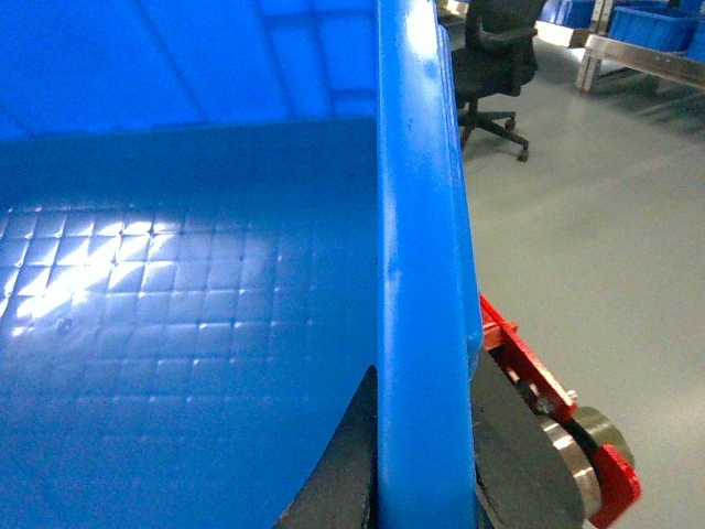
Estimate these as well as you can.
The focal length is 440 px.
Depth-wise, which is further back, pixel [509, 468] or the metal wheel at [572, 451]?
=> The metal wheel at [572, 451].
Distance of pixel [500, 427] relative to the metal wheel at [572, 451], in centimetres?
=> 8.2 centimetres.
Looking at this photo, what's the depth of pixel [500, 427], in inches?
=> 14.1 inches.
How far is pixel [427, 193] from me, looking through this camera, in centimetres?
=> 8.9 centimetres.
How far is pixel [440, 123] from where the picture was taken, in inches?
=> 3.9 inches.
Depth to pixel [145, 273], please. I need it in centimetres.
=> 27.7 centimetres.
